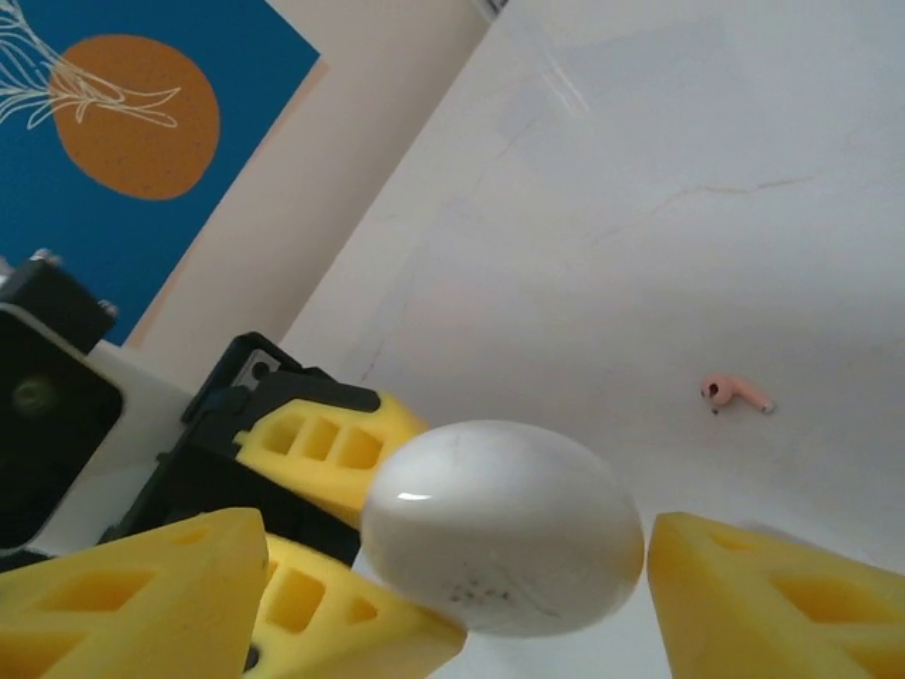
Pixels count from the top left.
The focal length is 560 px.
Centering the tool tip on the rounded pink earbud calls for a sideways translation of 12.3 centimeters to the right.
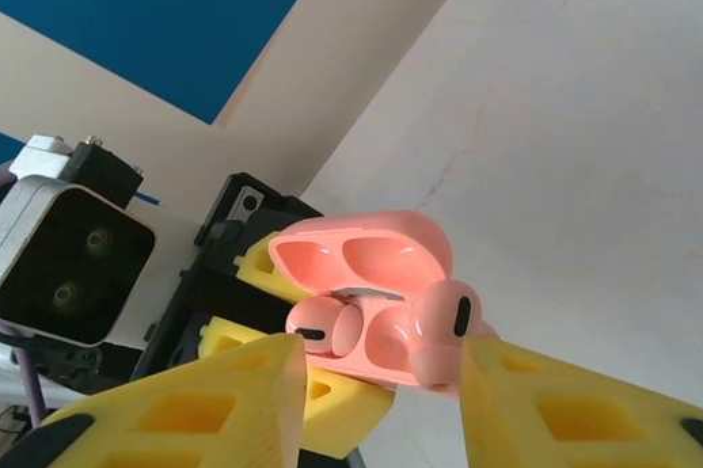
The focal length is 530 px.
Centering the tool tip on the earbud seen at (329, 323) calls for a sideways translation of 1.4 centimeters to the left.
